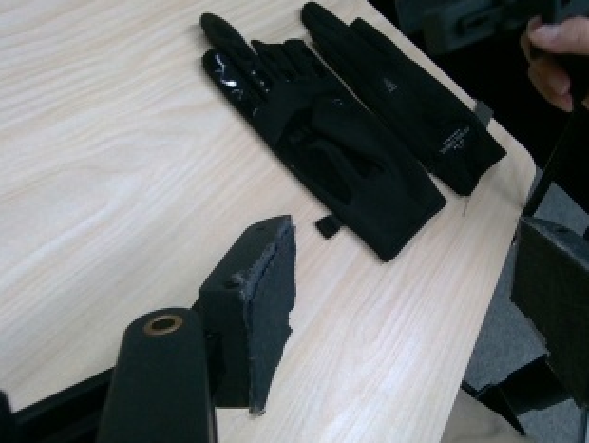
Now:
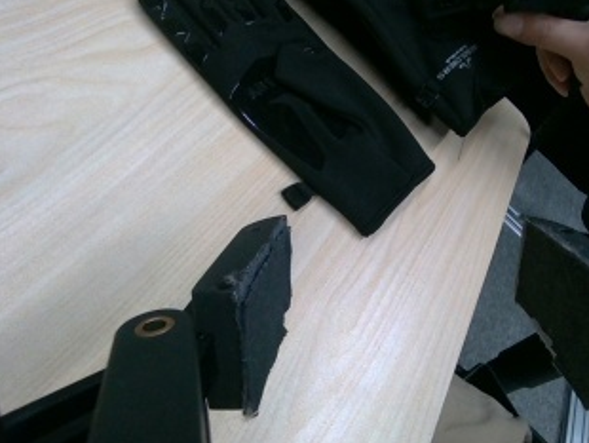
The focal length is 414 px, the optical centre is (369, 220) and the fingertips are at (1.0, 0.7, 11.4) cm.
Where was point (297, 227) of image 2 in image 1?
[328, 251]
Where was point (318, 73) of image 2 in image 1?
[346, 121]
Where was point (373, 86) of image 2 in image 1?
[393, 136]
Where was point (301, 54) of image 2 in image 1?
[332, 104]
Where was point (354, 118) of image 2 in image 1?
[377, 160]
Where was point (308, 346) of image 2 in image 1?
[337, 354]
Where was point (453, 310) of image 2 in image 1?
[461, 328]
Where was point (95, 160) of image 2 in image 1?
[171, 196]
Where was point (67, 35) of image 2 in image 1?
[149, 95]
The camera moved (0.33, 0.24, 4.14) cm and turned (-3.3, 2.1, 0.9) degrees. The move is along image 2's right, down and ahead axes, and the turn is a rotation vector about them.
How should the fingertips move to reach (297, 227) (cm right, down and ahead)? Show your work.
In image 1: (328, 251)
Lens distortion: small
Corrected for the turn = (328, 251) rotated by (3.3, -2.1, -0.9) degrees = (313, 228)
Disparity in x = 313 - 297 = 16 px
Pixels from centre = 313 - 369 = -56 px
Depth = (focal length · move right - pixels from centre · move ahead) / disparity = (414 · 0.33 - (-56) · 4.14) / 16 = (136.62 - (-231.84)) / 16 = 368.46 / 16 = 23.0 cm
Right of the camera = (x - centre x) · depth / focal length = (297 - 369) · 23.0 / 414 = -4.0 cm
Down from the camera = (y - centre y) · depth / focal length = (227 - 220) · 23.0 / 414 = 0.4 cm
Offset = (right, down, depth) - fingertips = (-4.0, 0.4, 23.0) - (1.0, 0.7, 11.4) = (-5.0, -0.3, 11.6) cm
Between the fingers? no
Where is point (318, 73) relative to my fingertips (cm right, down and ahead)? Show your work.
In image 1: (346, 121)
Lens distortion: small
Corrected for the turn = (346, 121) rotated by (3.3, -2.1, -0.9) degrees = (328, 96)
Disparity in y = 96 - 73 = 23 px
Pixels from centre = 96 - 220 = -124 px
Depth = (focal length · move down - pixels from centre · move ahead) / disparity = (414 · 0.24 - (-124) · 4.14) / 23 = (99.36 - (-513.36)) / 23 = 612.72 / 23 = 26.6 cm
Right of the camera = (x - centre x) · depth / focal length = (318 - 369) · 26.6 / 414 = -3.3 cm
Down from the camera = (y - centre y) · depth / focal length = (73 - 220) · 26.6 / 414 = -9.4 cm
Offset = (right, down, depth) - fingertips = (-3.3, -9.4, 26.6) - (1.0, 0.7, 11.4) = (-4.3, -10.1, 15.2) cm
Between the fingers? no
